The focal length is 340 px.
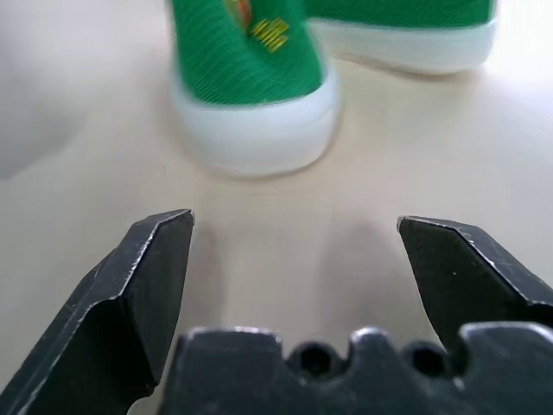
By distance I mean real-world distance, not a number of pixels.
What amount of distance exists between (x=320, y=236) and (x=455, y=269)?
0.05 metres

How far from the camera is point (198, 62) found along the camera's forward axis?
12.0cm

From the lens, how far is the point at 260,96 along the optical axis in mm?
120

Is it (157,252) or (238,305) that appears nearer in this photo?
(157,252)

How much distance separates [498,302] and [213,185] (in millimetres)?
98

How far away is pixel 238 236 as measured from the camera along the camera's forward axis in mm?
119

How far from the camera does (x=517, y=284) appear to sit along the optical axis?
0.06m

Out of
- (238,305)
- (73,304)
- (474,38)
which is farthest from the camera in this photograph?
(474,38)

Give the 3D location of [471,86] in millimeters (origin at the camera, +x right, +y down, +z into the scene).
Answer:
(102, -62, 174)

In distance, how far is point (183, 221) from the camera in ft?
0.31

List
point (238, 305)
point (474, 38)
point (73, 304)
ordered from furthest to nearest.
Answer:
point (474, 38) > point (238, 305) > point (73, 304)

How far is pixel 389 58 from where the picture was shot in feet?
0.56

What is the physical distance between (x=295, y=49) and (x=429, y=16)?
0.07m

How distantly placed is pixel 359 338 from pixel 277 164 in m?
0.08

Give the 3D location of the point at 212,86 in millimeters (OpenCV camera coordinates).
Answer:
(-21, -43, 120)

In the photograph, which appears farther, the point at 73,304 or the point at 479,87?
the point at 479,87

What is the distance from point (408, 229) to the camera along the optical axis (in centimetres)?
9.7

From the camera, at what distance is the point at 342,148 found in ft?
0.47

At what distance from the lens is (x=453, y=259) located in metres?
0.08

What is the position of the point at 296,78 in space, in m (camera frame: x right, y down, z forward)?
(0.009, -0.048, 0.128)

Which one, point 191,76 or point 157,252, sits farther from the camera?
point 191,76
